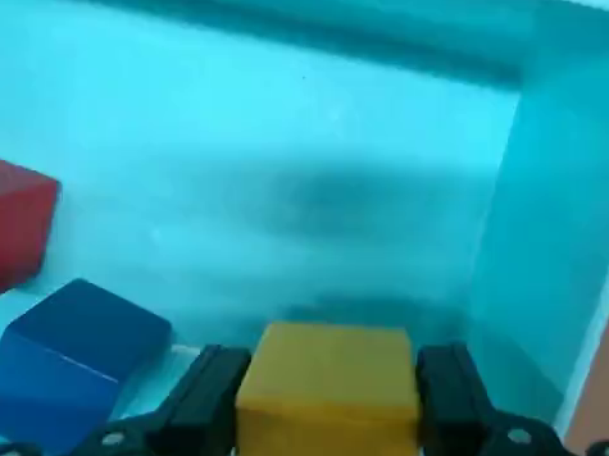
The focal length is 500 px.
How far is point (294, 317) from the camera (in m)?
0.240
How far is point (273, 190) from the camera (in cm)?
22.5
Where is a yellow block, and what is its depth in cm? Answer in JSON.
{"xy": [325, 405], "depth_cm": 11.8}
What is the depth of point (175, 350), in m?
0.243
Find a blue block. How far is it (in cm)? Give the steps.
Pixel: (77, 347)
Edges: (1, 337), (119, 396)
Size in pixels = sqrt((119 - 1)^2 + (396 - 337)^2) = 132 px
Actual size ≈ 5.0 cm
Depth = focal length * actual size / size in pixels = 500 * 5.0 / 132 = 18.9 cm
